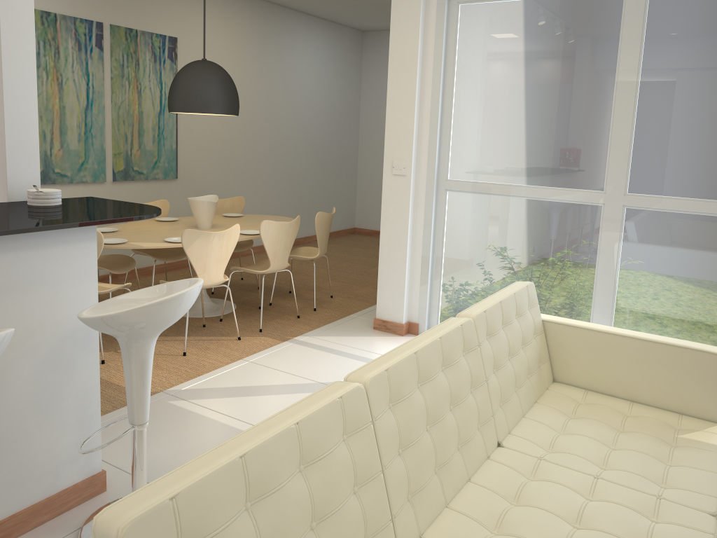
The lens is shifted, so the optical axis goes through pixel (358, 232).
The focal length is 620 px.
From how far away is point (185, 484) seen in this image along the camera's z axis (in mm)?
1155

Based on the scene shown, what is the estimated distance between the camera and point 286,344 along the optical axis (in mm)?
4686

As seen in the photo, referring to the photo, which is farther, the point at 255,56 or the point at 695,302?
the point at 255,56

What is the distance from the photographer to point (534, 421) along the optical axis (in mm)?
2555

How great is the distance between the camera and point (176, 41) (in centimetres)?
660

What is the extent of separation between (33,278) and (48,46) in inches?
153

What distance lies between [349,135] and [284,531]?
28.3 feet

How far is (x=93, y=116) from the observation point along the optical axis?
5.88 meters

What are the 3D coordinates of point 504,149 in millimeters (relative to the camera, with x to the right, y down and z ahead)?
(1074, -609, 4559)

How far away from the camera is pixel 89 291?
253 cm

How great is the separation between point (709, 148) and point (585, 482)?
2.63m

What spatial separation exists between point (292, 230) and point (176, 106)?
1379 millimetres

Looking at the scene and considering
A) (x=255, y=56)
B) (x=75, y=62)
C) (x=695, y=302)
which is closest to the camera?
(x=695, y=302)

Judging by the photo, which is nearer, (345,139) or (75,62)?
(75,62)

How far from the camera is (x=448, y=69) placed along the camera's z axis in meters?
4.71

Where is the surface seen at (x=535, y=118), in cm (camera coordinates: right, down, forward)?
(126, -81, 442)

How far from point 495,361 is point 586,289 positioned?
2.19m

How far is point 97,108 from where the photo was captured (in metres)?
5.91

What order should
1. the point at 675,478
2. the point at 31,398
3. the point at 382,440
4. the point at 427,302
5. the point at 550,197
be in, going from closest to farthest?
the point at 382,440 < the point at 675,478 < the point at 31,398 < the point at 550,197 < the point at 427,302

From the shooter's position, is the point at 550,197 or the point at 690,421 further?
the point at 550,197

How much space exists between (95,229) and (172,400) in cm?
149

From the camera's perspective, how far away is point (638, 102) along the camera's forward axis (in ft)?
13.3

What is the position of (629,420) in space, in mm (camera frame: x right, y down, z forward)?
(1144, 795, 2620)
